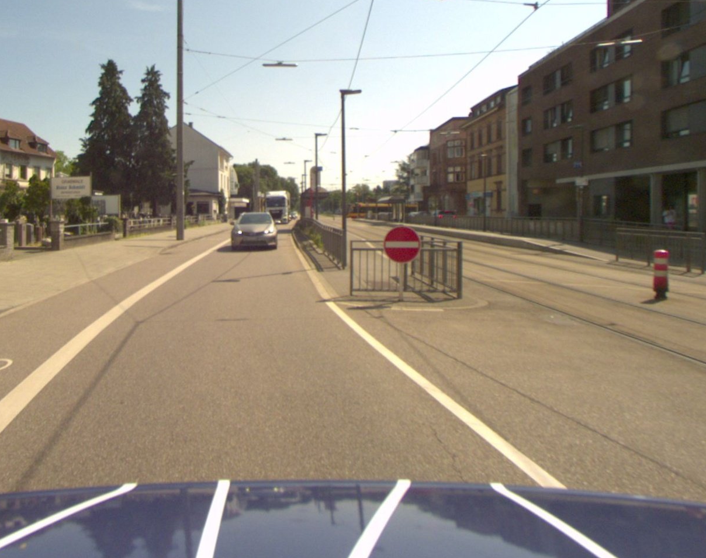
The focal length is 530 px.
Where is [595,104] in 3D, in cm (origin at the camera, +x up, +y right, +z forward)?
(1274, 1651, 4242)

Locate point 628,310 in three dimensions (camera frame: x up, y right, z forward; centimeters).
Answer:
(-44, 429, 1033)

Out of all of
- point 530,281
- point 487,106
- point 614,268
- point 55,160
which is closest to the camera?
point 530,281

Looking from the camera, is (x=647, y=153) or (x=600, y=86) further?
(x=600, y=86)

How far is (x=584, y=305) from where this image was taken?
414 inches

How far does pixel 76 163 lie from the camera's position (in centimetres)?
4683

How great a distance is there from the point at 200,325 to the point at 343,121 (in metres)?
7.86

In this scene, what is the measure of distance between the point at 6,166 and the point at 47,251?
44084mm

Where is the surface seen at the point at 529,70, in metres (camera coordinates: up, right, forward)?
(19.44, 15.29, 52.55)

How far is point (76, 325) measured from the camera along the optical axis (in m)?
7.30

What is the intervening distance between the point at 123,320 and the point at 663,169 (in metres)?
35.4

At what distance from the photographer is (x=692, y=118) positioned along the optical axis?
3323 centimetres

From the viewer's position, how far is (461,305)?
29.2ft

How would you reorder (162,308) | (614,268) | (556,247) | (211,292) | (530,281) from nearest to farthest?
(162,308), (211,292), (530,281), (614,268), (556,247)

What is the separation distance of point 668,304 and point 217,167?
63.9 meters

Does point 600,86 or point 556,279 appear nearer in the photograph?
point 556,279

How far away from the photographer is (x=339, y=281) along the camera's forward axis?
474 inches

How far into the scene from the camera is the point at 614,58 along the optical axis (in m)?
39.9

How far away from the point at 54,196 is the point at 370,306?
19.3 metres

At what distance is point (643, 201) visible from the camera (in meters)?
40.6

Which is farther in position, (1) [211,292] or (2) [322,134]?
(2) [322,134]

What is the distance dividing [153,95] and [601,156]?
3688cm

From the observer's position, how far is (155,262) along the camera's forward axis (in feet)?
53.2
